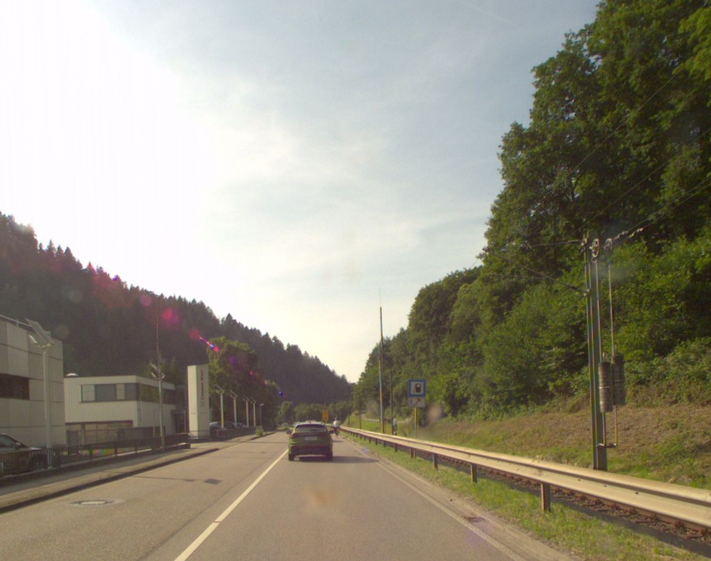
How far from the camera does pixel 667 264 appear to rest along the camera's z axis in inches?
1102

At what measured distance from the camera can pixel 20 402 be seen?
100 feet

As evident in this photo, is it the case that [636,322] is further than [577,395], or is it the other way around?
[577,395]

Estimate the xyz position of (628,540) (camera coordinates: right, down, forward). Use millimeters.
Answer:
(2981, 2812, 6520)

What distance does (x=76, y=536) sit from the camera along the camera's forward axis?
24.4 ft

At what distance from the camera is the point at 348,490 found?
12628mm

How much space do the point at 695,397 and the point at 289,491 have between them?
60.0 ft

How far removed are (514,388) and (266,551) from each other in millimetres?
37726

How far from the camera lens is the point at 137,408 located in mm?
52541

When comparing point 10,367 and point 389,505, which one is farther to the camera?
point 10,367

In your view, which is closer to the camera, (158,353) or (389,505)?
(389,505)

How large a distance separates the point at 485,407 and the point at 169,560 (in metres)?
45.5

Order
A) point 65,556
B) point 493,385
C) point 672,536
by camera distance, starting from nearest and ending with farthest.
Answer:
point 65,556
point 672,536
point 493,385

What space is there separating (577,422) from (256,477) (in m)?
19.4

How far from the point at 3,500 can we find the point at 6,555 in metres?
5.06

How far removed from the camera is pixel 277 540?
283 inches

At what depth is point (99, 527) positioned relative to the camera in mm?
8009

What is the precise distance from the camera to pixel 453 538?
743 centimetres

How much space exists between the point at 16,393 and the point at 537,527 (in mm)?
31159

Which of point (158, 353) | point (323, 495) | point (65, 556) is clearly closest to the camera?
point (65, 556)

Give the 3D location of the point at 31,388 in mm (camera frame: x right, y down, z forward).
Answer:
(-18166, 5794, 32303)

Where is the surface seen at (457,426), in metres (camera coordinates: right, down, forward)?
(9.06, 13.16, 54.85)

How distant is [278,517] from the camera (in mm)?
9037
